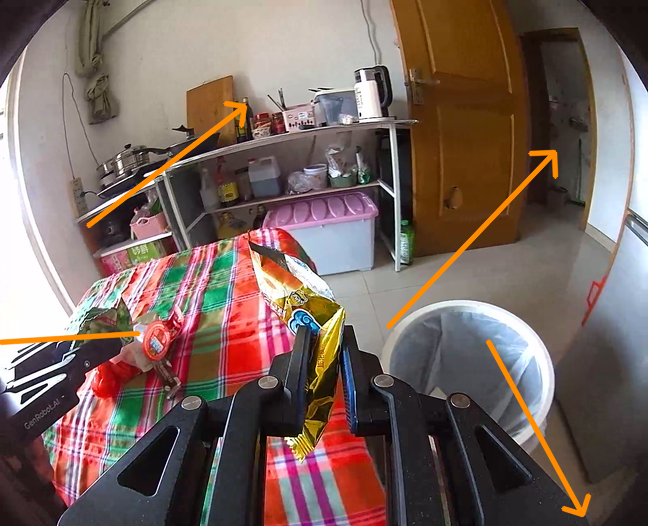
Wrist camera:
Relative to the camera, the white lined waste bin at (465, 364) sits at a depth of 34.9 cm.
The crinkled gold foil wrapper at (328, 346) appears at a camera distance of 10.1 cm.
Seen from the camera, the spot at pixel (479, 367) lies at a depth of 33.4 cm.
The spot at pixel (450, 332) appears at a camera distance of 34.8 cm.
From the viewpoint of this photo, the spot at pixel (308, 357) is 9.1 cm away.
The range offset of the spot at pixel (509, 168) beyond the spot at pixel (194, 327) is 69.6 cm.
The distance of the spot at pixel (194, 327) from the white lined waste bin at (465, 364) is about 42.7 cm.
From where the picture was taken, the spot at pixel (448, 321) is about 34.4 cm away.
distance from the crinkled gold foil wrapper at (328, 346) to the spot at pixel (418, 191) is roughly 117.6 cm
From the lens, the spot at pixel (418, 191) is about 109.9 cm away.
